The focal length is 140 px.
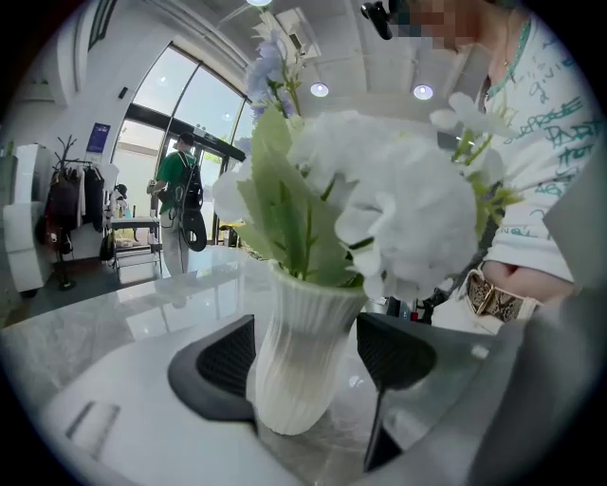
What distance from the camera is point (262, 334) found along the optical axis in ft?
0.975

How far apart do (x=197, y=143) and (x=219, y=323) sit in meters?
3.873

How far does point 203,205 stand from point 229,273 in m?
3.390

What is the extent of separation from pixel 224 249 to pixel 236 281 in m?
3.306

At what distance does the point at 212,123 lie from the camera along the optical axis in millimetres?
2431

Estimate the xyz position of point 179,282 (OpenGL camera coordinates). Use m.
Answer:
(-0.443, -0.130, -0.403)

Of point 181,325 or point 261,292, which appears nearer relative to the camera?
point 181,325

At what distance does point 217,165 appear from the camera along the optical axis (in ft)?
9.805

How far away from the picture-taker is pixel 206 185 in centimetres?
290.2

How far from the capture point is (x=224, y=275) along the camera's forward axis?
538mm

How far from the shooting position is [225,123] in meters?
2.701

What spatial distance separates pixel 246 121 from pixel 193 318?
495.1 cm

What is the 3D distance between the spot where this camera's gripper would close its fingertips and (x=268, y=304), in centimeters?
36.2

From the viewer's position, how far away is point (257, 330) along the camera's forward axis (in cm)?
30.4

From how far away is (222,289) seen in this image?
0.437m

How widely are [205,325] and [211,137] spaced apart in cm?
405.2

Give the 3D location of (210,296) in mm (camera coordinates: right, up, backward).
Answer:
(-297, -159, -386)

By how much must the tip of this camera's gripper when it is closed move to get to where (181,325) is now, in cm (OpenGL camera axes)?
(-29.6, -13.1, -13.6)

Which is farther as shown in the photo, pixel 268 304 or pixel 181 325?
pixel 268 304

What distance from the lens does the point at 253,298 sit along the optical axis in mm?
436

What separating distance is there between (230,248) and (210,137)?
9.184ft

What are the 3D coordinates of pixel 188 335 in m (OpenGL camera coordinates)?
(-0.253, -0.194, -0.228)
